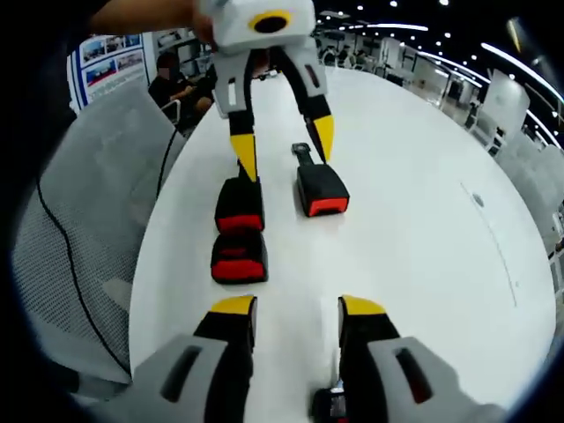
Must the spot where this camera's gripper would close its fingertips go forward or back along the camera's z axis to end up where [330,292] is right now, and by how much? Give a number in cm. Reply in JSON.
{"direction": "forward", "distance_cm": 3.6}

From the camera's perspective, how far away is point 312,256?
184mm

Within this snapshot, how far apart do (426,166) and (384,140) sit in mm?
108

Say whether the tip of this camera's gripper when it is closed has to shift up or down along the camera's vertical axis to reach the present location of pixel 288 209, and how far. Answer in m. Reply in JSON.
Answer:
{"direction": "up", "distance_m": 0.068}

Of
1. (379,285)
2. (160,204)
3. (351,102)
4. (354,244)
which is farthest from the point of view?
(351,102)

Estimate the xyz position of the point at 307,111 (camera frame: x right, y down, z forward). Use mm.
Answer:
(17, -92, 147)

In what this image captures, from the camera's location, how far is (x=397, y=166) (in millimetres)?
288

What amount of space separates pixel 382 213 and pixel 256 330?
0.20 meters

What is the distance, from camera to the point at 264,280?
0.16m

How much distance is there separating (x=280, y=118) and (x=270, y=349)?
42.3 cm

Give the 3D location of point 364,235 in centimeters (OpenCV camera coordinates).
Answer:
(8.8, 2.4, 20.0)

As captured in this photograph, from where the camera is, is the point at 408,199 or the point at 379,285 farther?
the point at 408,199

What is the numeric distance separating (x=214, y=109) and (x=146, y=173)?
0.985 ft

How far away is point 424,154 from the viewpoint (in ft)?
1.08

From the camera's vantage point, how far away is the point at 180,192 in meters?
0.24

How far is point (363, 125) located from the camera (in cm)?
38.3

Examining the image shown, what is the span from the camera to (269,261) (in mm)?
181

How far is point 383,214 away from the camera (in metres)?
0.22

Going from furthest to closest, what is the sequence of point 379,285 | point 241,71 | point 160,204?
1. point 160,204
2. point 379,285
3. point 241,71

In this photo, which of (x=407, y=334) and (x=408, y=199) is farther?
(x=408, y=199)

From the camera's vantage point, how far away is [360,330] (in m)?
0.07

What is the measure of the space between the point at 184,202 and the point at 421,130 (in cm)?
62.7

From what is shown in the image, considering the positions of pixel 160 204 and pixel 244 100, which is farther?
pixel 160 204

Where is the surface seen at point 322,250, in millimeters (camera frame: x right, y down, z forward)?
(37, 37, 189)

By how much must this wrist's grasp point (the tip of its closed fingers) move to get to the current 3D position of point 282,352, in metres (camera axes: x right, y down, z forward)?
(-0.008, 0.055, 0.002)

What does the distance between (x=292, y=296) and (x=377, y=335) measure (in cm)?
10.5

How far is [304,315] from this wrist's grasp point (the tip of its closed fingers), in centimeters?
3.8
